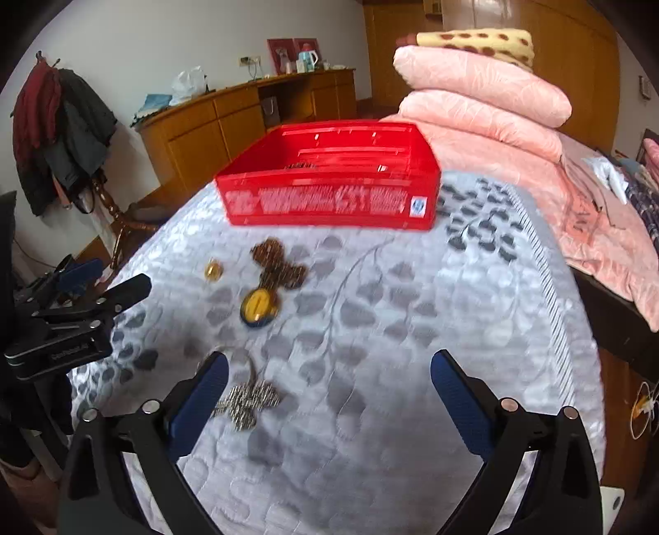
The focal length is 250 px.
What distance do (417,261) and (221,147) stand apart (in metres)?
1.669

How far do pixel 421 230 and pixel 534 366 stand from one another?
0.572 ft

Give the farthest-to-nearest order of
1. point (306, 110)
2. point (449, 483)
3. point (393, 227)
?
point (306, 110) → point (393, 227) → point (449, 483)

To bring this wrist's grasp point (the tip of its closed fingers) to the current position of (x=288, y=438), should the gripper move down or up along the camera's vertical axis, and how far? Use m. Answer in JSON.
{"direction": "down", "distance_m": 0.062}

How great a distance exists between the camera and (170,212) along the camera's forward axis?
1421 millimetres

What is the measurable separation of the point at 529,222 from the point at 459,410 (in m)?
0.300

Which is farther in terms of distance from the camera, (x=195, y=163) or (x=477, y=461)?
(x=195, y=163)

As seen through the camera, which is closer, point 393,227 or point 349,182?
point 349,182

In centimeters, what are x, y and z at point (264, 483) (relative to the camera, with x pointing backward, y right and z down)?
(-11.3, -3.9, 12.3)

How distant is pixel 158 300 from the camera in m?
0.224

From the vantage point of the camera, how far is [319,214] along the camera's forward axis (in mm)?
260

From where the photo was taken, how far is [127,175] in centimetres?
124.9

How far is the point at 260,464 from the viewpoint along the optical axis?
0.122 meters

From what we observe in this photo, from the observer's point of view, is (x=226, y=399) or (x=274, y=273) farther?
(x=274, y=273)

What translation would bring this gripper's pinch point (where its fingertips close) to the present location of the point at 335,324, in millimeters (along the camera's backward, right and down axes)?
(-59, 4, -3)

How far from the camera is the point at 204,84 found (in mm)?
1156

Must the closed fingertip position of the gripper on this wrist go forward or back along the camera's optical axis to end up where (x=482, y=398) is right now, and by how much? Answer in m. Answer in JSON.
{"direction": "back", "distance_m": 0.061}

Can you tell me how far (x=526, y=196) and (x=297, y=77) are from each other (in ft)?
6.825

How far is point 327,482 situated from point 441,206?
30.3 cm

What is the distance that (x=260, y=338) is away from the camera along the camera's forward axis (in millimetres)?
186

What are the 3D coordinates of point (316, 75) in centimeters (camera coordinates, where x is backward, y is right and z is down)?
(-173.2, -11.3, -185.2)

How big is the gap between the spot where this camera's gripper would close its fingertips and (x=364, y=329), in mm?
59

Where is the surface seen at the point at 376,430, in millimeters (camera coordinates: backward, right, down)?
(-133, 28, 91)

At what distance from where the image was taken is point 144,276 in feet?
0.475

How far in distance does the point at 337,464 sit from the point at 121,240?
1686mm

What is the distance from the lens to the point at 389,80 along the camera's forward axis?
2.881 meters

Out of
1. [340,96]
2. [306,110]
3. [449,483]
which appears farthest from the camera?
[340,96]
